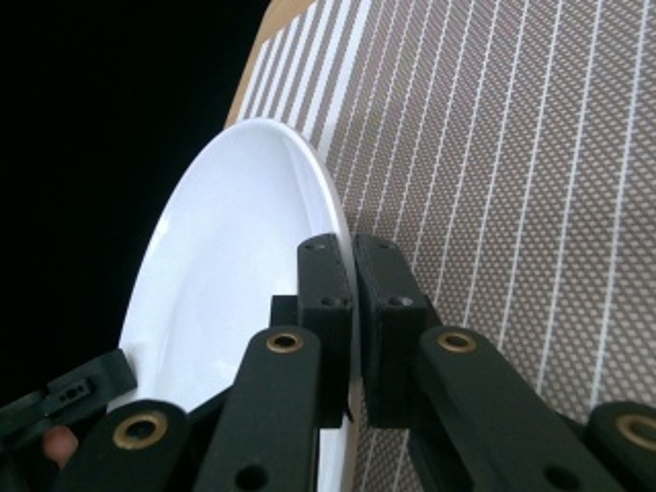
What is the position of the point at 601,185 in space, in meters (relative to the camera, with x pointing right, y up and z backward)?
(0.072, 0.016, -0.121)

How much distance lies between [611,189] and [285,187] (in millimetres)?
105

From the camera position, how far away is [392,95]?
208 millimetres

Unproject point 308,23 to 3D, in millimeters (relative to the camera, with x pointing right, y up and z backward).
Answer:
(-14, 158, -314)

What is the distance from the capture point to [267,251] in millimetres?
180

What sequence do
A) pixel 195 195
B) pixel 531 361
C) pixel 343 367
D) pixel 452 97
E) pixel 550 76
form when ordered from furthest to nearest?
pixel 195 195, pixel 452 97, pixel 550 76, pixel 531 361, pixel 343 367

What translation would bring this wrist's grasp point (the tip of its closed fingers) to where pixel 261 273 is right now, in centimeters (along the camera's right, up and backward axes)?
(-3.1, -0.5, -6.9)

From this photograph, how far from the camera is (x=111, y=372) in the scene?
0.23 m

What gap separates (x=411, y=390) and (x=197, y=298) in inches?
6.51

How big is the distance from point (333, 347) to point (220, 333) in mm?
133

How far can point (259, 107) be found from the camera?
33.2cm

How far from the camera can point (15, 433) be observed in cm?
21.3

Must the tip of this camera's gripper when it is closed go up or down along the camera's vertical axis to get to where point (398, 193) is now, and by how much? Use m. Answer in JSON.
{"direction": "up", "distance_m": 0.027}

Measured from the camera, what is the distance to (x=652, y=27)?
12.5cm

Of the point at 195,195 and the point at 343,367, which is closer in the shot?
the point at 343,367

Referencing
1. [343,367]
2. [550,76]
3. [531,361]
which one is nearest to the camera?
[343,367]

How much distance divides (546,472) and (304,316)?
0.04 metres

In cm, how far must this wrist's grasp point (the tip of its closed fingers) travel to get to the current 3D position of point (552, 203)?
6.5

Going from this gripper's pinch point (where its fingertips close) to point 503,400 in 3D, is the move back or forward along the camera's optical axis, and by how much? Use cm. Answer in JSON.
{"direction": "back", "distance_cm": 5.6}

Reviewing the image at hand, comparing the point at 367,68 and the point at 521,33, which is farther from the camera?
the point at 367,68

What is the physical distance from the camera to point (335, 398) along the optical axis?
78 mm

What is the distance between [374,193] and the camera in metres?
0.19

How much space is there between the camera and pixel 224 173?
200 millimetres

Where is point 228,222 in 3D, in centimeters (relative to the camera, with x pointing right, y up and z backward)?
(-4.7, 1.1, -20.8)

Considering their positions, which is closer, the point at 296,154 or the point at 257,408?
the point at 257,408

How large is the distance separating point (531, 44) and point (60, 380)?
0.847ft

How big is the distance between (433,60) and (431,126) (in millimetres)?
35
